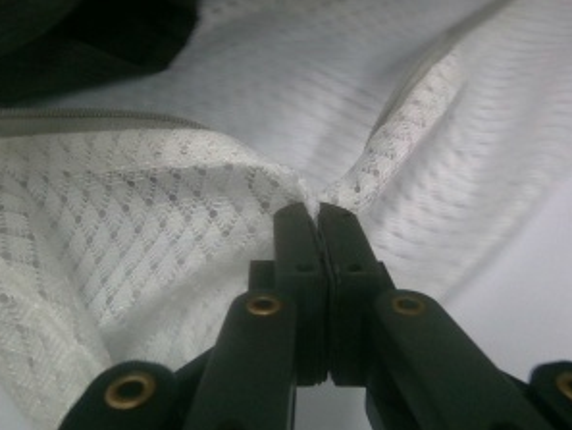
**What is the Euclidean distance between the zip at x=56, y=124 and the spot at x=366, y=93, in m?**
Approx. 0.107 meters.

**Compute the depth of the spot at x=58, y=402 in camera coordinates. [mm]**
Approx. 88 millimeters.

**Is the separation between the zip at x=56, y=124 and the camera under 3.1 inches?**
No.

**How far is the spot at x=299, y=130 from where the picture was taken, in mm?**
Approx. 143 millimeters.

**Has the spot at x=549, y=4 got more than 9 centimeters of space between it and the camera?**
Yes.

